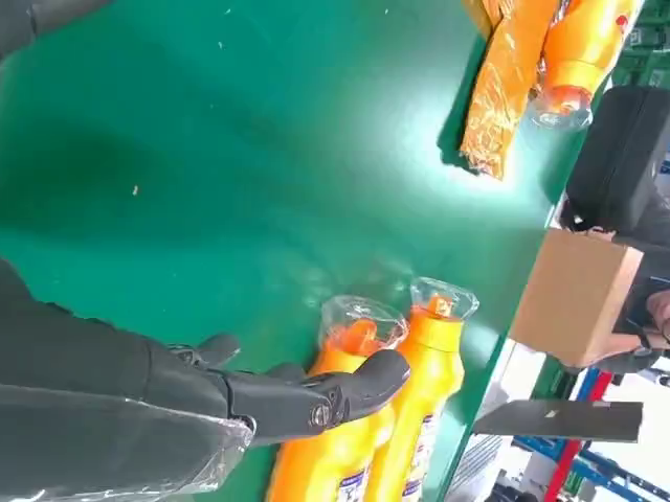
how much farther the surface at 661,58 is than the surface at 600,302: 197.4 centimeters.
the surface at 259,265–the surface at 545,305 distance: 68.5 centimeters.
the surface at 663,74 z-depth: 274.8 centimeters.
3D dist the surface at 663,74 to the surface at 661,58: 9.5 centimeters.
camera-to-surface at 259,265 distance: 26.4 centimeters.
the surface at 545,305 z-depth: 81.0 centimeters.
